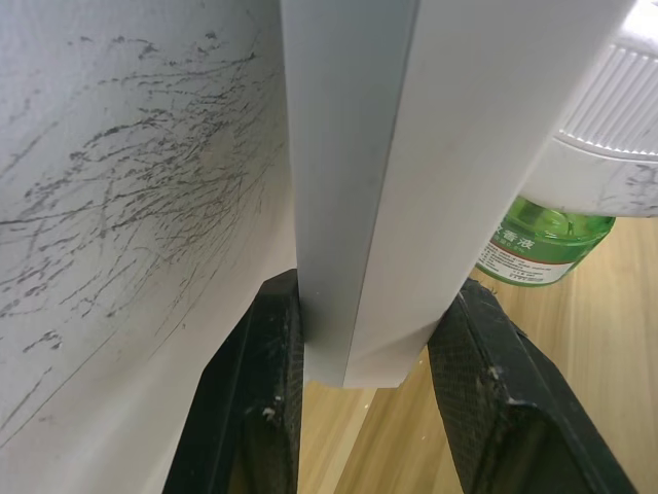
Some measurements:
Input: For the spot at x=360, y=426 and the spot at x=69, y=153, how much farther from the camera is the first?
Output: 21.6 centimetres
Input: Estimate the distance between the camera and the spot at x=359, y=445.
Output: 27.2 centimetres
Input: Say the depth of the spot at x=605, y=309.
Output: 37.2 centimetres
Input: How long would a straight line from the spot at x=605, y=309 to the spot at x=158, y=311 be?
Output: 40.8 centimetres
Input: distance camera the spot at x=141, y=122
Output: 7.0 centimetres
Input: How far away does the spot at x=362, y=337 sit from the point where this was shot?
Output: 8.0 centimetres
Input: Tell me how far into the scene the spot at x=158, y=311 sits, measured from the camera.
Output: 10.1 centimetres
